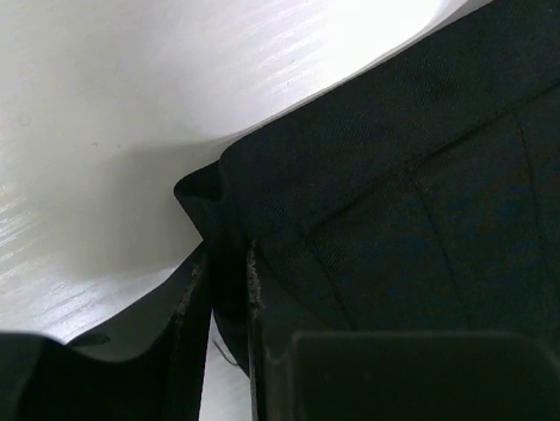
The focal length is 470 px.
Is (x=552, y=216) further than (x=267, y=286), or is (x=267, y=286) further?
(x=552, y=216)

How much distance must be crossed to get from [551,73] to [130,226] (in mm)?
159

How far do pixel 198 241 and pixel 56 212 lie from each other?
0.145 ft

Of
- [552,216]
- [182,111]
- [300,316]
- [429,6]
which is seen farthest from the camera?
[552,216]

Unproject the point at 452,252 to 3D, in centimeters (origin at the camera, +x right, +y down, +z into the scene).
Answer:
(6.6, 1.6, 18.4)

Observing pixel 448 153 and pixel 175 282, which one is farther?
pixel 448 153

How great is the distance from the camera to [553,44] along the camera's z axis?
6.76 inches

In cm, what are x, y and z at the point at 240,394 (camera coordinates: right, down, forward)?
(-1.6, 7.2, 18.4)

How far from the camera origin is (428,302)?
189mm

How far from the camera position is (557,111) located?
18.2 centimetres

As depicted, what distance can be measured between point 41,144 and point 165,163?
0.112 ft

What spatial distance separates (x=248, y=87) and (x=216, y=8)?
0.02m

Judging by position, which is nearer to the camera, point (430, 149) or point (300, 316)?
point (300, 316)

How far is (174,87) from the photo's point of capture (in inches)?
5.07

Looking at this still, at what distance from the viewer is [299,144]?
5.87 inches

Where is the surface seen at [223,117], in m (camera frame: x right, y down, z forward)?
(-0.017, -0.028, 0.138)

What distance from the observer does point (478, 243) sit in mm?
189

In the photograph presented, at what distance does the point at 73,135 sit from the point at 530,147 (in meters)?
0.16

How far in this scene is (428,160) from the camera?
16.7 cm

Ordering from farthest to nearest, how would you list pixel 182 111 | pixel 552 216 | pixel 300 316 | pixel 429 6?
pixel 552 216 > pixel 429 6 > pixel 182 111 > pixel 300 316

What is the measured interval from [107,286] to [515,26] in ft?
0.53

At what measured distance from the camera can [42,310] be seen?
0.14 meters

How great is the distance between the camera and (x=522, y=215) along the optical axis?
0.19 meters
